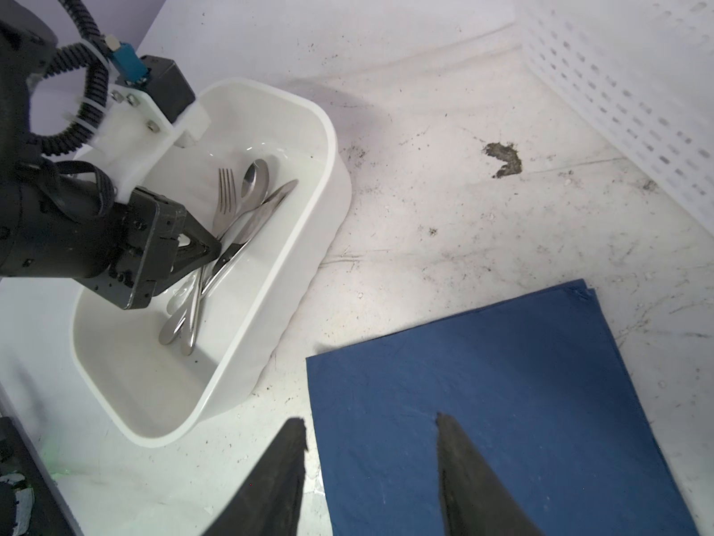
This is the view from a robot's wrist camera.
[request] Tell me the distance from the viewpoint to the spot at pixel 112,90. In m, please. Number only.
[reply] 0.181
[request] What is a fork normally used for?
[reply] Picking up and eating food.
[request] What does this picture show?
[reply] A black robot gripper reaches into a white bin holding metal cutlery, on a scuffed white surface with a folded dark blue cloth or napkin and part of a white perforated basket.
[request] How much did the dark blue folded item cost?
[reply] Can't tell from the photo.
